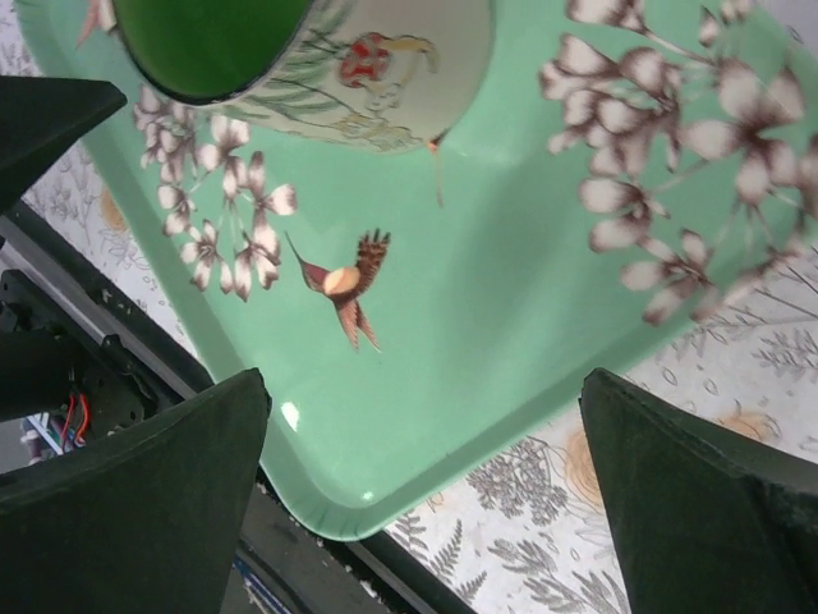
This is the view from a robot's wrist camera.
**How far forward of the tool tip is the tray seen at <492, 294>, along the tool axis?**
Approx. 8.7 cm.

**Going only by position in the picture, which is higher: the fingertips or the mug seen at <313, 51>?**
The mug seen at <313, 51> is higher in the picture.

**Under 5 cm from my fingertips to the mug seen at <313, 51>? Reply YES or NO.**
NO

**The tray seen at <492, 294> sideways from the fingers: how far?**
Close to 3.1 cm right.

